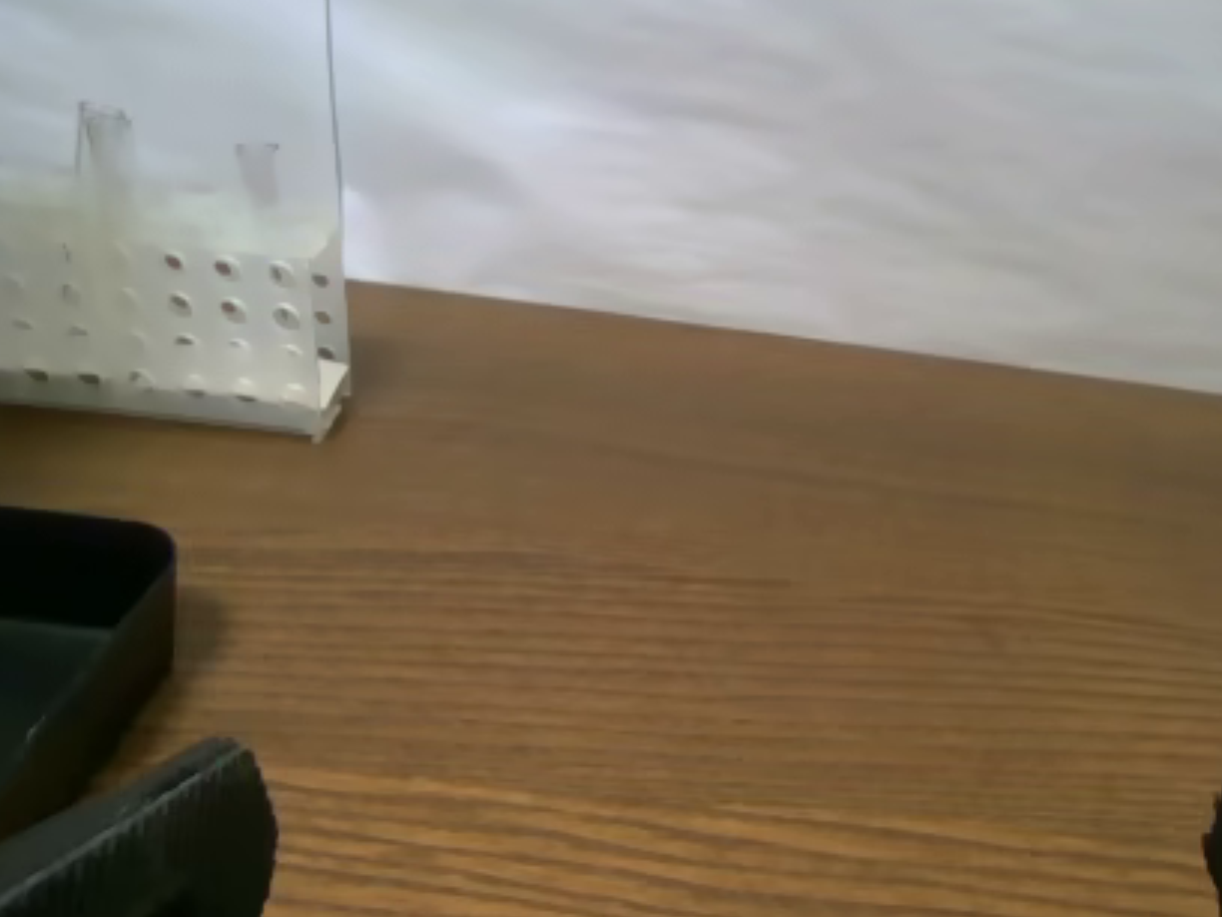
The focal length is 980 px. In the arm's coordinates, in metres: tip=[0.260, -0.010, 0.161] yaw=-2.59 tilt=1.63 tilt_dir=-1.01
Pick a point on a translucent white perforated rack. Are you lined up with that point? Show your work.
Translucent white perforated rack: at (166, 313)
Where the gripper would land, going straight down: below the picture
Error right in the picture ≈ -0.256 m
Error up in the picture ≈ 0.313 m
Picture right, in the arm's axes = (cos(yaw), sin(yaw)) = (cos(-2.59), sin(-2.59)) = (-0.852, -0.524)
Picture up, in the arm's axes = (-sin(yaw), cos(yaw)) = (0.524, -0.852)
Move = error right × picture right + error up × picture up = -0.256 × (-0.852, -0.524) + 0.313 × (0.524, -0.852) = (0.382, -0.133) m
New position = tip + move = (0.260, -0.010) + (0.382, -0.133) = (0.642, -0.143) m
Length of the move = √(0.382² + (-0.133)²) = 0.404 m
Lined up (within 0.02 m)? 0.404 ≥ 0.02, so no
